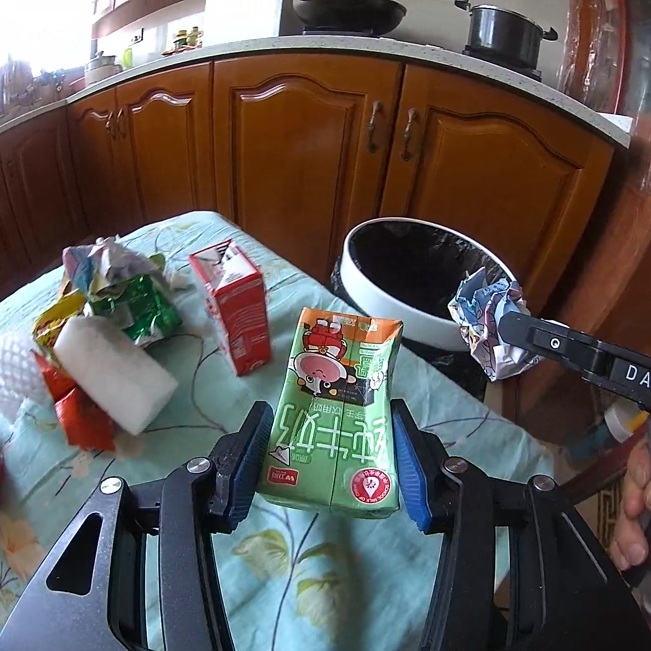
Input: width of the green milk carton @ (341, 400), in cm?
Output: 4.1 cm
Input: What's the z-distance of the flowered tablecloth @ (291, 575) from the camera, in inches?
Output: 4.8 in
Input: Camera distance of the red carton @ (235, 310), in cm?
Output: 17.3 cm
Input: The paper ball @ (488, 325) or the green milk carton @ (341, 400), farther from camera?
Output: The paper ball
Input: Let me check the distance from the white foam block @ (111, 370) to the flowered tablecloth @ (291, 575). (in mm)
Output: 149 mm
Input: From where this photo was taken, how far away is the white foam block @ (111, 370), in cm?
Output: 14.5 cm
